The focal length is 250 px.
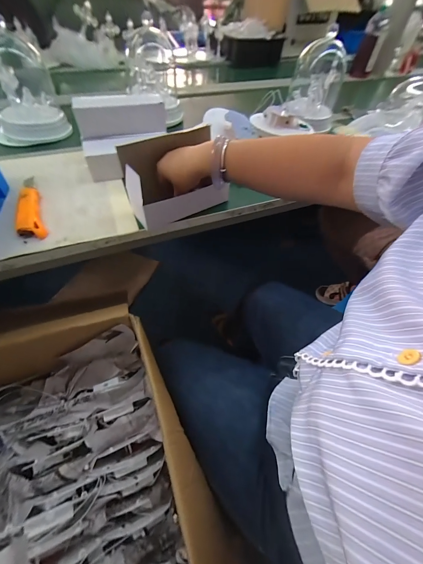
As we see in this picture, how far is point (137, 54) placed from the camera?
1.914 ft

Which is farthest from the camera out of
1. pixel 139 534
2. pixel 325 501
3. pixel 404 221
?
pixel 139 534

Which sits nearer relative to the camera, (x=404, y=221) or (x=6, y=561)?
(x=404, y=221)

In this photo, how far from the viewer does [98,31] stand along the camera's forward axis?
2.972 ft

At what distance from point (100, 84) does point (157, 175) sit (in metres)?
0.793

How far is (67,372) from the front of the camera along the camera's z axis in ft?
1.717

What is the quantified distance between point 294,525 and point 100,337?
0.411 meters

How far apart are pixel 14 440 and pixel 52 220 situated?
0.421 metres

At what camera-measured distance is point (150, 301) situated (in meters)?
1.297

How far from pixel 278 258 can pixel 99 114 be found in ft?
3.368

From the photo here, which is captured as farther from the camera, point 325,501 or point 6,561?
point 6,561

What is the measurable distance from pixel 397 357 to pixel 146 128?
1.894 feet

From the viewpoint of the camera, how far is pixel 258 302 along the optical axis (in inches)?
25.83

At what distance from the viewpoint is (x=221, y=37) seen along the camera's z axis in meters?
1.003

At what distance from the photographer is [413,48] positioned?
3.281 ft

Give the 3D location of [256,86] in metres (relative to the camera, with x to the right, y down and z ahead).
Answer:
(0.161, -0.697, 0.874)

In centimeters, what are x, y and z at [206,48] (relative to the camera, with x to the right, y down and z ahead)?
(-2.5, -106.4, 111.5)

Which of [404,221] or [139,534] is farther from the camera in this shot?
[139,534]

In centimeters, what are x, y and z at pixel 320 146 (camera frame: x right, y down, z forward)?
(13.6, -17.0, 30.7)

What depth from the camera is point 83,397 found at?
0.504 metres

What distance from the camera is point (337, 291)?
3.357 ft

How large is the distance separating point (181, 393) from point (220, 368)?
83 millimetres

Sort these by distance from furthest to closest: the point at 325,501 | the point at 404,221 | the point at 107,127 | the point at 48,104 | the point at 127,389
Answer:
the point at 48,104 > the point at 127,389 > the point at 107,127 > the point at 404,221 > the point at 325,501
